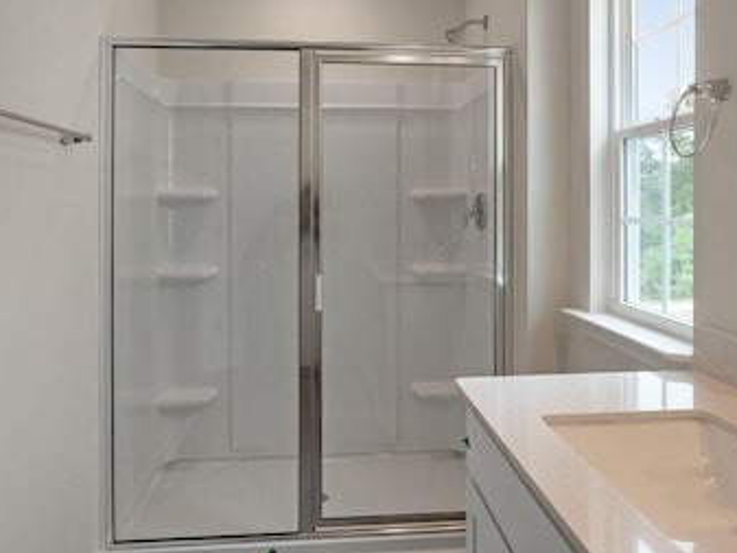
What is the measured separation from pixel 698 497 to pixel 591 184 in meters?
1.32

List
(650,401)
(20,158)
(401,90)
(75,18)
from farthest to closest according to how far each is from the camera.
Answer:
(401,90) → (75,18) → (20,158) → (650,401)

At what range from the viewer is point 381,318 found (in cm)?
263

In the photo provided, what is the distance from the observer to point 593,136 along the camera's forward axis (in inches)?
85.1

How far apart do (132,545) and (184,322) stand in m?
0.85

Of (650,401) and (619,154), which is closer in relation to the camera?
(650,401)

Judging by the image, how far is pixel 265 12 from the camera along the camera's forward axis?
10.7 ft

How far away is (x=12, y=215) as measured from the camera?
160cm

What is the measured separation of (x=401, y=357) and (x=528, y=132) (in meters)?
1.05

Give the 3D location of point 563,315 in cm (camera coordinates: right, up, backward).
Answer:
(73, -15, -234)

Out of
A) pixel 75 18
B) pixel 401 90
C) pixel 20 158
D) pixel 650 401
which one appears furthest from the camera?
pixel 401 90

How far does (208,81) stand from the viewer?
8.62 feet

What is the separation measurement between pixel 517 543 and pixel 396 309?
1.66m

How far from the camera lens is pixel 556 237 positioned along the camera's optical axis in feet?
7.70

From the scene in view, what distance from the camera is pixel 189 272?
8.56ft

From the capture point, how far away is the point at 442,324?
269 cm

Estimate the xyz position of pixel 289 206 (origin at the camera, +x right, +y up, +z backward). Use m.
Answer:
(-0.31, 0.28, -2.49)

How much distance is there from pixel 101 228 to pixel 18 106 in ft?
2.30

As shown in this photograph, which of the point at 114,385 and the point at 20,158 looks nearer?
the point at 20,158

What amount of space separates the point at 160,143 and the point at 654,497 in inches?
86.2

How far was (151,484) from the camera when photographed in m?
2.61

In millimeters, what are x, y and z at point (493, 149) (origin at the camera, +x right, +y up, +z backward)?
(502, 508, -2505)

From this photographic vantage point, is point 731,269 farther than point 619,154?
No
